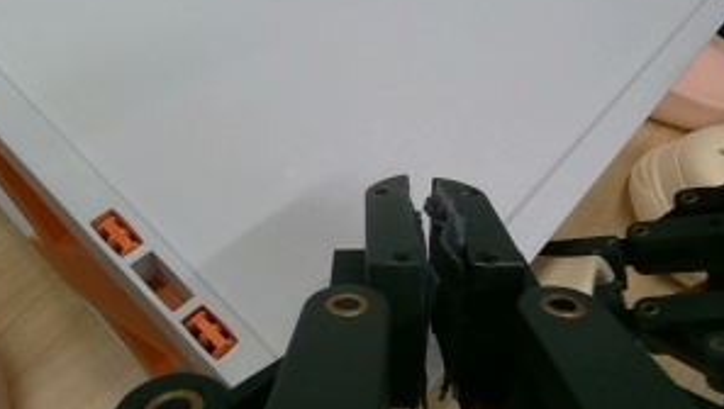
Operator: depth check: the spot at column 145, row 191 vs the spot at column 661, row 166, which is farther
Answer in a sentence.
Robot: Of the spot at column 145, row 191 and the spot at column 661, row 166, the camera is farther from the spot at column 661, row 166.
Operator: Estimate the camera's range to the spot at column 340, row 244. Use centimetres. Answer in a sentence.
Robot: The scene depth at the spot at column 340, row 244 is 11.0 cm.
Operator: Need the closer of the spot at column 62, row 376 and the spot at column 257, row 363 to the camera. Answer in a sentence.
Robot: From the camera's viewpoint, the closer of the spot at column 62, row 376 and the spot at column 257, row 363 is the spot at column 257, row 363.
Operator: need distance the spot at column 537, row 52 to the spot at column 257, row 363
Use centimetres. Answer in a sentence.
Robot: distance from the spot at column 537, row 52 to the spot at column 257, row 363 is roughly 11.7 cm
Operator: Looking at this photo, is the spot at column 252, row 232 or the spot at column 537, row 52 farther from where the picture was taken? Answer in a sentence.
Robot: Of the spot at column 252, row 232 and the spot at column 537, row 52, the more distant from the viewpoint is the spot at column 537, row 52.
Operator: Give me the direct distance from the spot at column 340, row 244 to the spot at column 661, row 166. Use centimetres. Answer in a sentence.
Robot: The actual distance between the spot at column 340, row 244 and the spot at column 661, row 166 is close to 29.4 cm.
